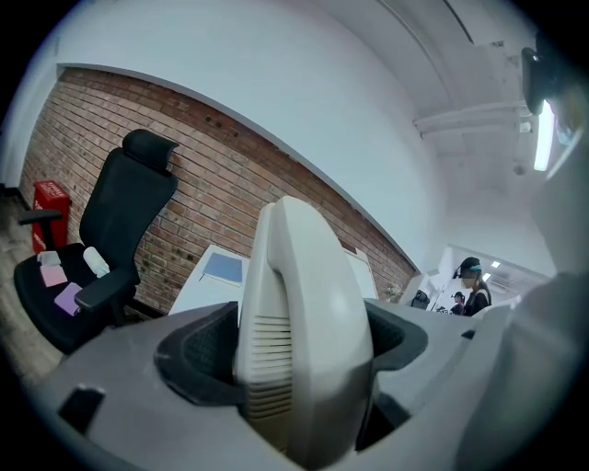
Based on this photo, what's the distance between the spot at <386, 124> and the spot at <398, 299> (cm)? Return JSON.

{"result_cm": 260.4}

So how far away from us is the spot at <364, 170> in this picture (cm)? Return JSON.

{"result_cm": 91.0}

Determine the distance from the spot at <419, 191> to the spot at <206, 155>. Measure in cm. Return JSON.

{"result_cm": 207.0}

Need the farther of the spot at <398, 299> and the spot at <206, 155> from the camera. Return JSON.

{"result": "spot at <398, 299>"}

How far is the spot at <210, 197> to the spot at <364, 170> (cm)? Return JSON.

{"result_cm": 104.5}

